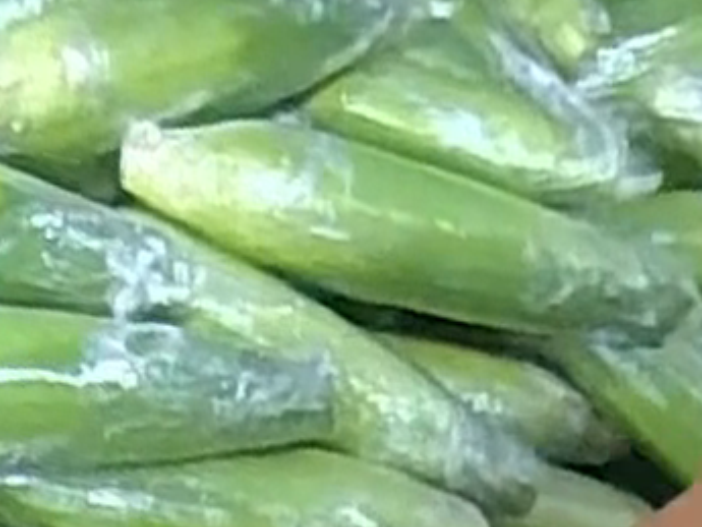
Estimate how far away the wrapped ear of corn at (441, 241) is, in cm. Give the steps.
Opposite edges: (120, 147), (676, 324)
True size ≈ 23.9 cm
Size in the image = √((676 − 120)² + (324 − 147)²) = 583 px
Focal length ≈ 1600 px
Depth = focal length × true size ÷ size in the image = 1600 × 23.9 ÷ 583 = 65.6 cm
